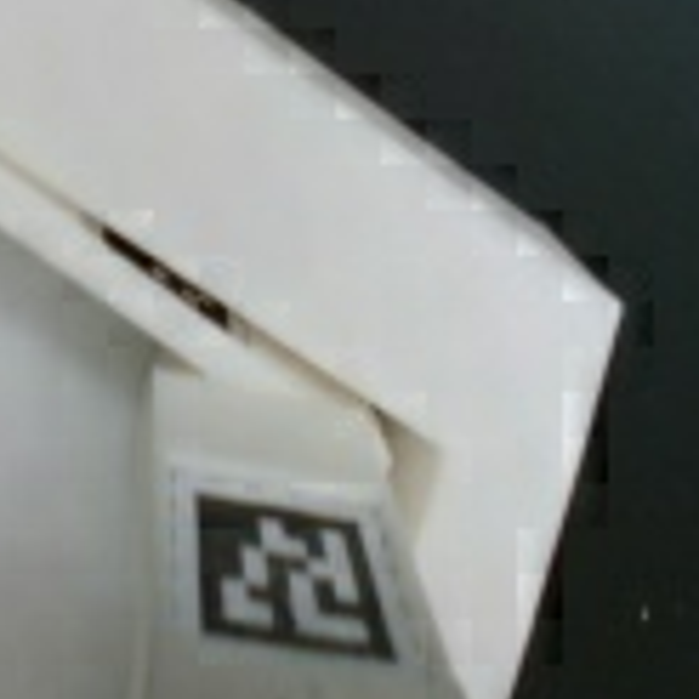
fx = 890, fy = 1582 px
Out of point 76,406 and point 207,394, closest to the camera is point 207,394.
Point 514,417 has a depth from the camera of 5.3 inches.
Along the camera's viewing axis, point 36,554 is 6.1 inches out.
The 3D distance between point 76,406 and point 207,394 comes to 1.6 inches.
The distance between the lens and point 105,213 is 4.6 inches.
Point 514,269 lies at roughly 5.1 inches from the camera.
